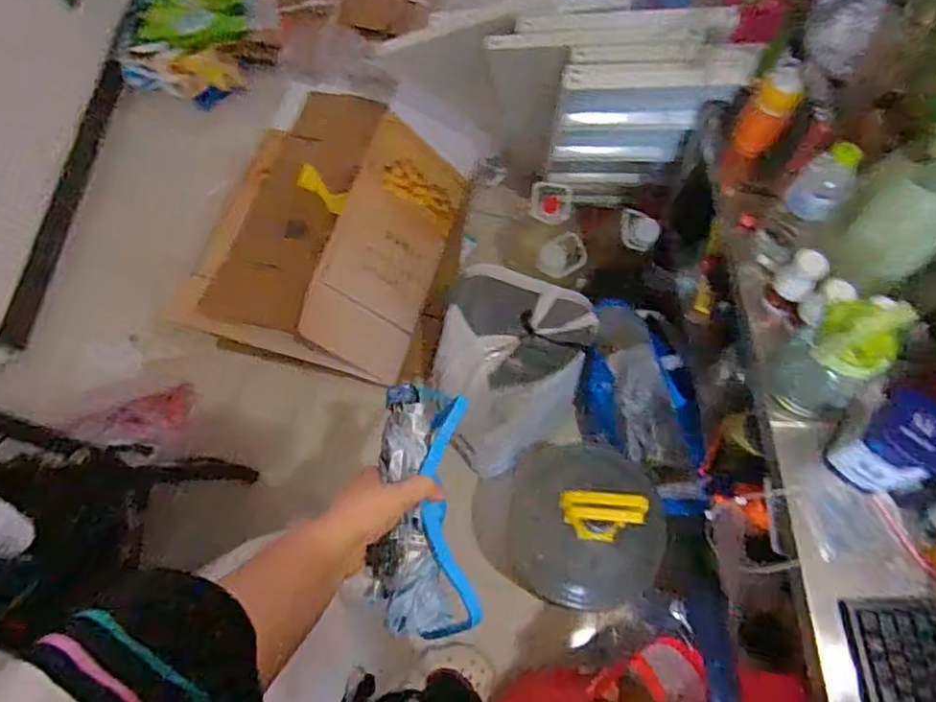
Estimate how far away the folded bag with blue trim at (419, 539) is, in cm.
59.7
